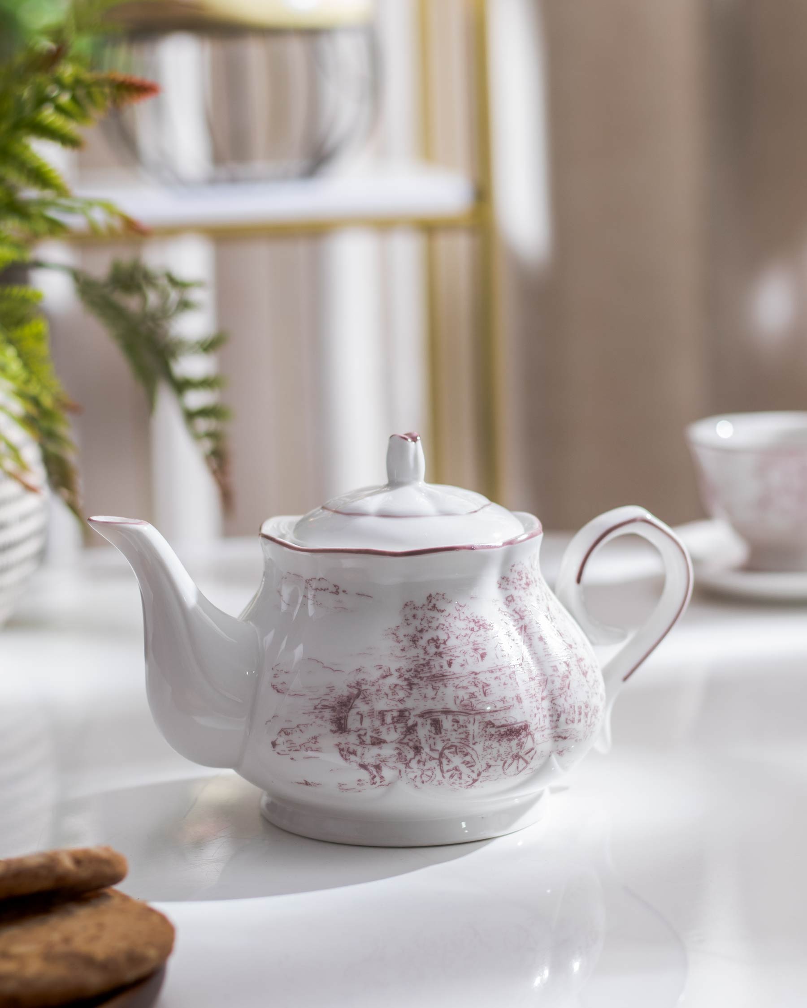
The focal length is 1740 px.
Operator: Would a 0.3 m slot accommodate the white porcelain teapot widthwise?
Robot: yes
Operator: how long is the thing, the teapot lid
I need it in m. Number only.
Robot: 0.083
Operator: how long is the teapot foot base
I need it in m. Number only.
Robot: 0.103
